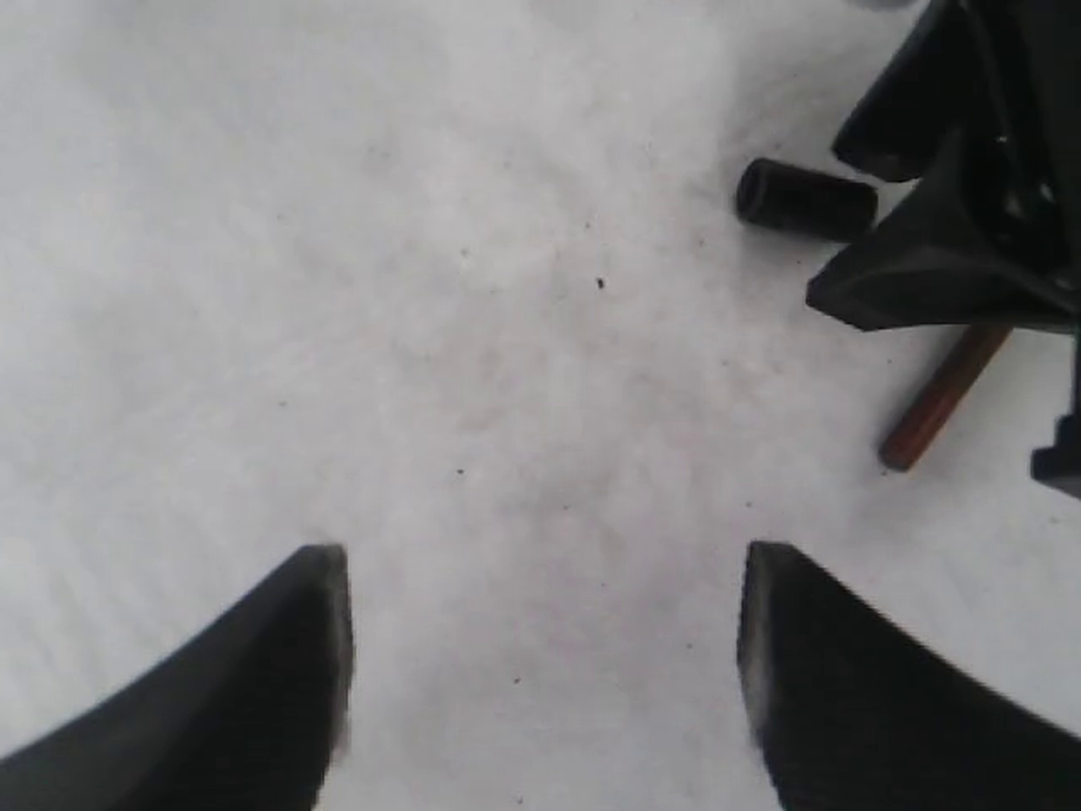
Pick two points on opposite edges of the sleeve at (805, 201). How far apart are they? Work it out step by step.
Real size ≈ 1.6 cm
Edges: (798, 233), (813, 171)
Size in the image = √((813 - 798)² + (233 - 171)²) = 64 px
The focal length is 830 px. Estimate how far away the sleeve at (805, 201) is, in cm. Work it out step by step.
Depth = focal length · real size / size in the image = 830 · 1.6 / 64 = 20.8 cm
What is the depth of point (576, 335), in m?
0.215
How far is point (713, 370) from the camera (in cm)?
22.1
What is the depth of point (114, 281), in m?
0.195
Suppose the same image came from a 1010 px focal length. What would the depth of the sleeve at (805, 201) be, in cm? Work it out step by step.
Depth = focal length · real size / size in the image = 1010 · 1.6 / 64 = 25.2 cm
